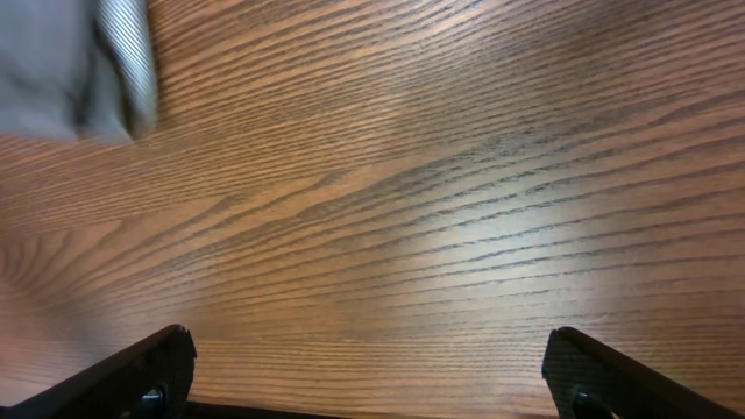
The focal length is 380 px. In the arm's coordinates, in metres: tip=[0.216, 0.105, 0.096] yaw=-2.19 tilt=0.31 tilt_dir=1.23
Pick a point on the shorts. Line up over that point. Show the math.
Shorts: at (70, 64)
Where the gripper would land: (434, 177)
Gap right in the picture ≈ -0.221 m
Gap up in the picture ≈ 0.043 m
Picture right, in the arm's axes = (cos(yaw), sin(yaw)) = (cos(-2.19), sin(-2.19)) = (-0.580, -0.814)
Picture up, in the arm's axes = (-sin(yaw), cos(yaw)) = (0.814, -0.580)
Move = gap right × picture right + gap up × picture up = -0.221 × (-0.580, -0.814) + 0.043 × (0.814, -0.580) = (0.163, 0.155) m
Goal = tip + move = (0.216, 0.105) + (0.163, 0.155) = (0.379, 0.260) m
Length of the move = √(0.163² + 0.155²) = 0.225 m
Lined up already (within 0.02 m)? 0.225 ≥ 0.02, so no
